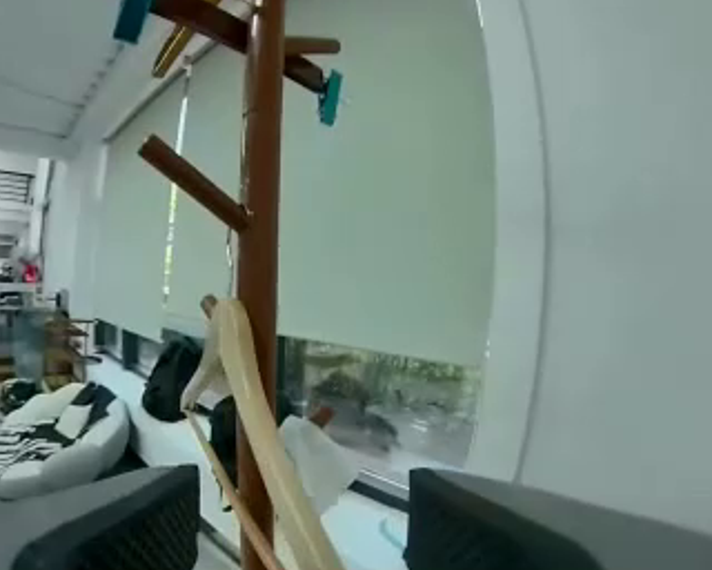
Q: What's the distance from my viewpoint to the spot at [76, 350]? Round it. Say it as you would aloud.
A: ninety-eight inches
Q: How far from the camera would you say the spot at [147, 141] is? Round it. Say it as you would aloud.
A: seven inches
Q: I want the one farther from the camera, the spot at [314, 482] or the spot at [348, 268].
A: the spot at [348, 268]
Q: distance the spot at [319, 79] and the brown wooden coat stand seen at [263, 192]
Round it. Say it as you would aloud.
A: eight inches
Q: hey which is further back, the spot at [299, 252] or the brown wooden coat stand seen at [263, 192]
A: the spot at [299, 252]
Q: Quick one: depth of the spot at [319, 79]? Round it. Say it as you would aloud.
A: fourteen inches
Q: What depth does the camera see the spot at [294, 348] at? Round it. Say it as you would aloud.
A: fifty-five inches
